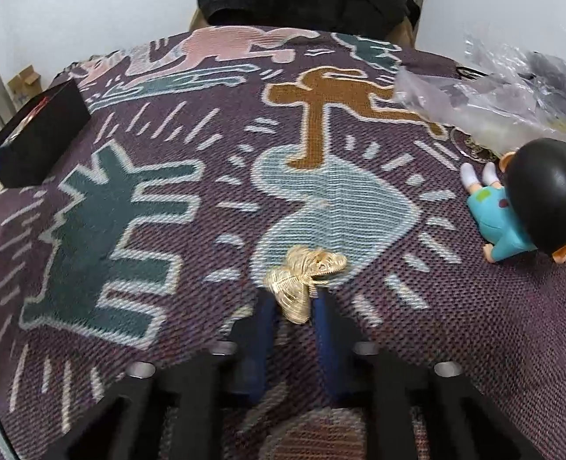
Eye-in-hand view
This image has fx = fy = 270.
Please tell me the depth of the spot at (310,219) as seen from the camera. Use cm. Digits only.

15.5

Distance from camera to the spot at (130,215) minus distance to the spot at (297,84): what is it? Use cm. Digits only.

-9.2

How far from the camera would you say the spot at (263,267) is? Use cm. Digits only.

13.8

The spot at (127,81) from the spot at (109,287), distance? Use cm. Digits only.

32.9

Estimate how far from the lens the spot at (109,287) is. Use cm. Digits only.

13.1

